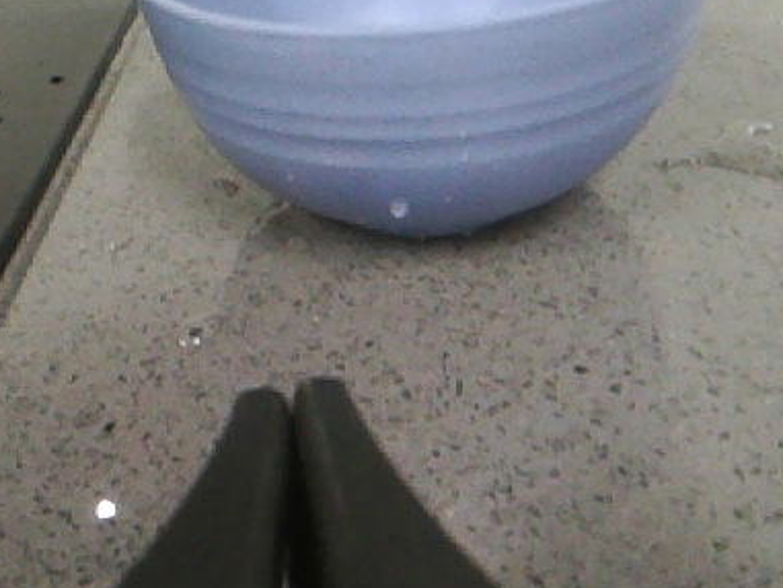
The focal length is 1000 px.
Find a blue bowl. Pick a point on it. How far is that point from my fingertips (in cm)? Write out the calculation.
Where the fingertips would meet: at (303, 457), depth ≈ 11.7 cm
Blue bowl: at (416, 46), depth ≈ 19.8 cm
Forward = object depth - fingertip depth = 19.8 - 11.7 = 8.1 cm
Right of the fingertips ≈ 2.3 cm
Down from the fingertips ≈ -5.9 cm
Total distance = √(forward² + right² + down²) = √(8.1² + 2.3² + (-5.9)²) = 10.3 cm
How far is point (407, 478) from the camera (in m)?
0.195
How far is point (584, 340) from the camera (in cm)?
22.4
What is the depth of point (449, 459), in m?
0.198
